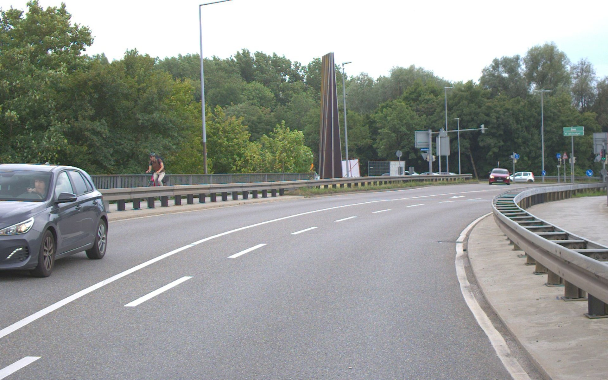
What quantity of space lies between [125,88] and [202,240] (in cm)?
2737

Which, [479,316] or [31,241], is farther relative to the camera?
[31,241]

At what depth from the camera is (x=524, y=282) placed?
43.5 ft

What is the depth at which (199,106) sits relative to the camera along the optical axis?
1969 inches

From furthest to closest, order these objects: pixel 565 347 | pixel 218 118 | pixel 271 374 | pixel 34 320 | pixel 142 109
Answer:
pixel 218 118, pixel 142 109, pixel 34 320, pixel 565 347, pixel 271 374

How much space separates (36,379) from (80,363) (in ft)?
2.04

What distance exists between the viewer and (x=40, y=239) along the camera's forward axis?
549 inches

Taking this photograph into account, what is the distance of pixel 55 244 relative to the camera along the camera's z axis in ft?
46.9

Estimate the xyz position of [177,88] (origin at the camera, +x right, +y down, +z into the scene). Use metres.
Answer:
(-5.51, -4.31, 48.20)

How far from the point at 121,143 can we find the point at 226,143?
16.5 m

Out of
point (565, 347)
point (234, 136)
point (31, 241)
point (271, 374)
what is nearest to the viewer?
point (271, 374)

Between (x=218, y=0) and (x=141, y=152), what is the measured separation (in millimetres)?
8134

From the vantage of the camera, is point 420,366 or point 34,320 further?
point 34,320

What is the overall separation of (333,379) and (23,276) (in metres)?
7.08

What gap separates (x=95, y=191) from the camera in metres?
16.1

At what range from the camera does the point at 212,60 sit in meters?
47.8

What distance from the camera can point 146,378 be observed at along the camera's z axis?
7.68 m

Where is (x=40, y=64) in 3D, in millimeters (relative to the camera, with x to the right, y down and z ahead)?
(-10804, -4992, 44881)

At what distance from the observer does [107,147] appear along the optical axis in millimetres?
46195

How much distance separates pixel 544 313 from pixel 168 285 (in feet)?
15.6

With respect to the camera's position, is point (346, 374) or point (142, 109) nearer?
point (346, 374)

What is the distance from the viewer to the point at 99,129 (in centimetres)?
4518

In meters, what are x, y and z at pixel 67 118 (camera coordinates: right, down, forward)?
(-9.65, -2.75, 44.65)
